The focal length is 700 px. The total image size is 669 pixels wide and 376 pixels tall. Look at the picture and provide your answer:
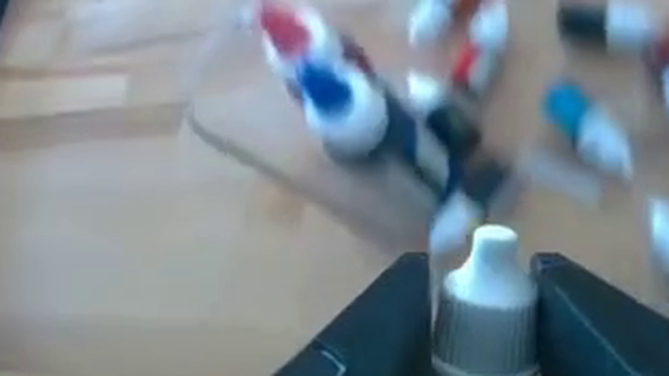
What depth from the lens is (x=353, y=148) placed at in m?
0.304

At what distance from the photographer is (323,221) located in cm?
36.0

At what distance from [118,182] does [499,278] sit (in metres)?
0.386

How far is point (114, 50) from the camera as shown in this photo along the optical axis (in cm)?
49.7

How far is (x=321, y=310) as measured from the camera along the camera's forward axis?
0.343 metres

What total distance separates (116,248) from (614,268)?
0.933ft

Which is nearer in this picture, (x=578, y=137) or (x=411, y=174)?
(x=578, y=137)

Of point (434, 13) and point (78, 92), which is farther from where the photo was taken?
point (78, 92)

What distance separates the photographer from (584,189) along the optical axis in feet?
0.972

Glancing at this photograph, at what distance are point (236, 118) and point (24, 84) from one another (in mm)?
207

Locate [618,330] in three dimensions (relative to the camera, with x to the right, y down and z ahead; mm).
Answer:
(31, 16, 73)

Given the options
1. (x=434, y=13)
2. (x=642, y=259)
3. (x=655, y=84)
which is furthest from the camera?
(x=434, y=13)

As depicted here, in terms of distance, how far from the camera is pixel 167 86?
45.6 centimetres

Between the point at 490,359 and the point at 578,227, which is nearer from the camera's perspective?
the point at 490,359

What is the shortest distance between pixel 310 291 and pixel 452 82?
0.415 feet

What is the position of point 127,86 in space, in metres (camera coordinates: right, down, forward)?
(-0.133, -0.067, 0.475)

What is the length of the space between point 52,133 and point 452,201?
30.2 centimetres

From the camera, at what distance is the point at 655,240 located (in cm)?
27.4

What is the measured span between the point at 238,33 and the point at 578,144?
9.07 inches

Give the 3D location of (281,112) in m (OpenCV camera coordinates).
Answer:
(-0.029, -0.043, 0.401)

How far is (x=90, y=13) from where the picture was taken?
52.4 centimetres

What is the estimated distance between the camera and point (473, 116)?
0.335 meters

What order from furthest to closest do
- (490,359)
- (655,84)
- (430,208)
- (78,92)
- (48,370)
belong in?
(78,92) > (48,370) > (430,208) > (655,84) > (490,359)
